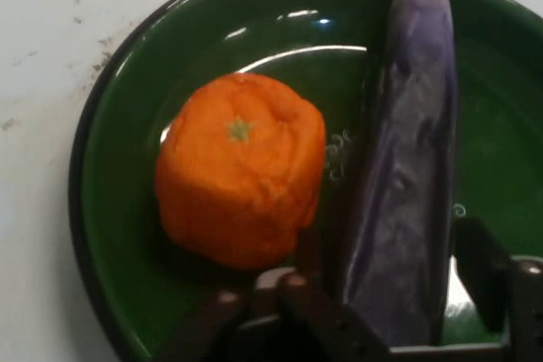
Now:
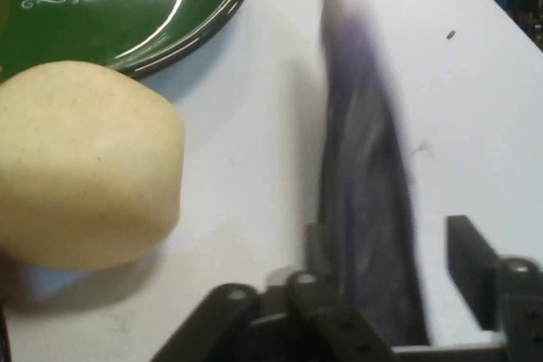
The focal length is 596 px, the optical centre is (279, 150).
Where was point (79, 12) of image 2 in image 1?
hidden
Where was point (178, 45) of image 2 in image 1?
out of view
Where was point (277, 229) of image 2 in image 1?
out of view
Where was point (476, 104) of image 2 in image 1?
out of view
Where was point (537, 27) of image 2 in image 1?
out of view
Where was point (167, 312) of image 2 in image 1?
out of view
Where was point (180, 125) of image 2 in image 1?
out of view
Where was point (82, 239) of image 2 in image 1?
out of view
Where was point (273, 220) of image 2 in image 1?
out of view
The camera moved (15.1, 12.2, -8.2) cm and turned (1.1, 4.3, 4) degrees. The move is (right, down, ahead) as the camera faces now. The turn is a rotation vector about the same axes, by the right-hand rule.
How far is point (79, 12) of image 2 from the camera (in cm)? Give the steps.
In image 1: hidden, so can't triangulate
Depth ≈ 31.6 cm
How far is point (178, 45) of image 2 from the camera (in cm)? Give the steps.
In image 1: out of view, so can't triangulate
Depth ≈ 28.0 cm
